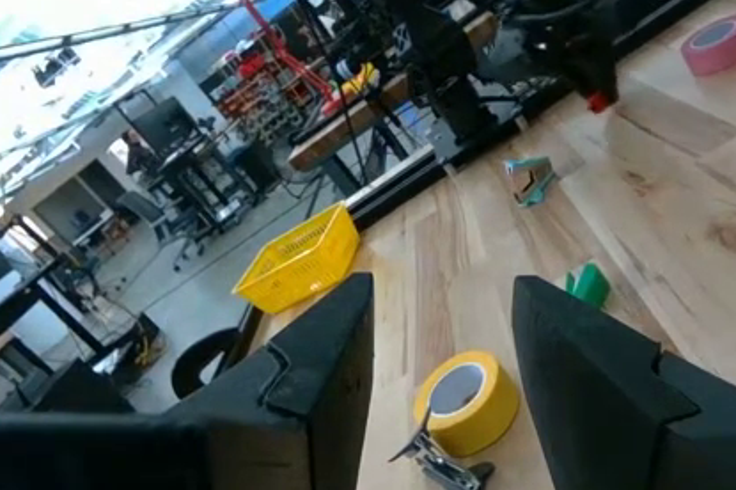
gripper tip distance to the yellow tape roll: 0.258 m
